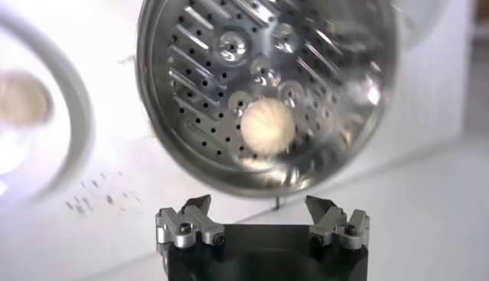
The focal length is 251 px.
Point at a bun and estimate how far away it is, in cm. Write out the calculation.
Location: (266, 126)
Edges: (254, 100), (280, 153)
Apparent size = √((280 − 254)² + (153 − 100)²) = 59 px
Actual size ≈ 8.4 cm
Distance = focal length × actual size / apparent size = 251 × 8.4 / 59 = 35.7 cm
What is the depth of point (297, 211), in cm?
55.9
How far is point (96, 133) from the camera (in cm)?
44.2
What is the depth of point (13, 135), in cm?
39.8
